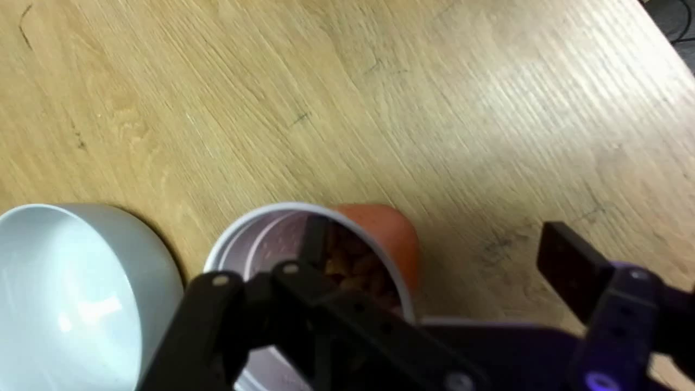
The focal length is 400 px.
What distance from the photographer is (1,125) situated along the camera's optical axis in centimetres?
37.8

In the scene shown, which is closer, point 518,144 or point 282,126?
point 518,144

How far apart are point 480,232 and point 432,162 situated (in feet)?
0.18

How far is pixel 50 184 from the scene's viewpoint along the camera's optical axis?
36.8 cm

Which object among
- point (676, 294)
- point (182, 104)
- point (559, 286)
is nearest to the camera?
point (676, 294)

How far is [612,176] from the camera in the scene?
22.6 cm

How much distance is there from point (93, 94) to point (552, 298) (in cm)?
38.5

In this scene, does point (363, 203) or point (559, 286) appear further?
point (363, 203)

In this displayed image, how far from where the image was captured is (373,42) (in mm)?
259

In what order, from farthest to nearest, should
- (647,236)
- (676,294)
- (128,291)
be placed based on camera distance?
(128,291)
(647,236)
(676,294)

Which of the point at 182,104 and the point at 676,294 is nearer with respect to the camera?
the point at 676,294

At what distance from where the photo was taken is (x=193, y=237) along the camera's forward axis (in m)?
0.32

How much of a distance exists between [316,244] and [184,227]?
229 mm

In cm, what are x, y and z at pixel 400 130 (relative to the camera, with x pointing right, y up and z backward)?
(3.3, 4.3, -26.0)

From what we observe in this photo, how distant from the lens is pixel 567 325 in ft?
0.80

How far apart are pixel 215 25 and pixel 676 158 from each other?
12.03 inches

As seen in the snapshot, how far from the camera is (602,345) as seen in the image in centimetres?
8.2

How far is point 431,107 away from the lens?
0.829 ft

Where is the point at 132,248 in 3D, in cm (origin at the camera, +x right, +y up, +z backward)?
(-15.6, -3.8, -28.5)

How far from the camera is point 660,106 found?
215mm

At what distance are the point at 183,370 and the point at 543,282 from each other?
0.22 meters

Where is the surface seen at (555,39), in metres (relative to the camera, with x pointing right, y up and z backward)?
(0.116, 0.089, -0.227)

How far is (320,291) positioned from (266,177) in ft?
0.67
